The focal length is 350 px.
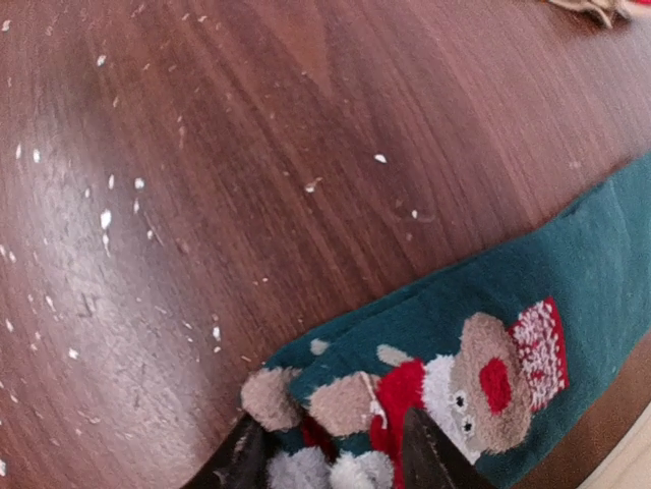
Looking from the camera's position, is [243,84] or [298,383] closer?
[298,383]

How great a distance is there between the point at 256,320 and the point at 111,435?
64 mm

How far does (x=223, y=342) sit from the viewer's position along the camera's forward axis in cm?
9.5

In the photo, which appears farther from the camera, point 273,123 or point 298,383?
point 273,123

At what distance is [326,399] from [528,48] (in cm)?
18.0

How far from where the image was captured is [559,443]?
11.5 cm

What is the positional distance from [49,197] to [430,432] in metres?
0.134

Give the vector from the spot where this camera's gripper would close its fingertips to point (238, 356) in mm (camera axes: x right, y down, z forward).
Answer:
(-29, -21, 4)

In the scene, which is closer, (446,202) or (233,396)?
(233,396)

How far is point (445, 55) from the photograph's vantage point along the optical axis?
0.404ft

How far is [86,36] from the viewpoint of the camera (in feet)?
0.312

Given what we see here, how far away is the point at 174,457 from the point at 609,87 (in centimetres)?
28.4

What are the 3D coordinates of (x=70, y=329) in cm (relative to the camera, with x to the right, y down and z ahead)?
(-8.2, 2.8, 8.5)

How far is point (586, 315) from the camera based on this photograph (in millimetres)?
105

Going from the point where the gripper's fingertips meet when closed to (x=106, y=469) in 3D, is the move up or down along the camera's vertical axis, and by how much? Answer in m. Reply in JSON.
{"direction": "down", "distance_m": 0.021}

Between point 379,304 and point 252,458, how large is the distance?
58 mm

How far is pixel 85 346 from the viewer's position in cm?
8.6

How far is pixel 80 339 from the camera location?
86 millimetres

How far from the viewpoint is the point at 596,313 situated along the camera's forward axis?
0.108m

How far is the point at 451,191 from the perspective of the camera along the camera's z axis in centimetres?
11.5

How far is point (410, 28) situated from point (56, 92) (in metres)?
0.142

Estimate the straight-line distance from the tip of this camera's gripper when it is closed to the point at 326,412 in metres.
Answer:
0.015

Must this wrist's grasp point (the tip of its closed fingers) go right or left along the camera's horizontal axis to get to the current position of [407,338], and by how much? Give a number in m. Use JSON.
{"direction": "right", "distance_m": 0.020}

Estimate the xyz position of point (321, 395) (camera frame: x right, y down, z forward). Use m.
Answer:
(-0.002, 0.039, 0.083)

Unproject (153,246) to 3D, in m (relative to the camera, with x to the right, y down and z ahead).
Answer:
(-0.053, 0.001, 0.094)
